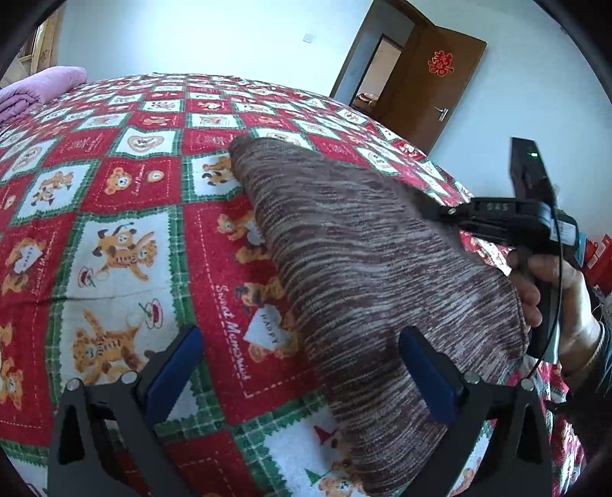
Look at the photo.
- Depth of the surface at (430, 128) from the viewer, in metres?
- approx. 1.788 m
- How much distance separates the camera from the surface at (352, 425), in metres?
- approx. 0.087 m
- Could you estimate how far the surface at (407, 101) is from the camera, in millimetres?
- approx. 1893 mm
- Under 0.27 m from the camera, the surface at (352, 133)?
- no
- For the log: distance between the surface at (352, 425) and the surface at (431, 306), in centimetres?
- approx. 9.2 cm
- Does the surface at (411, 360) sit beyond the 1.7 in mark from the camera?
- yes
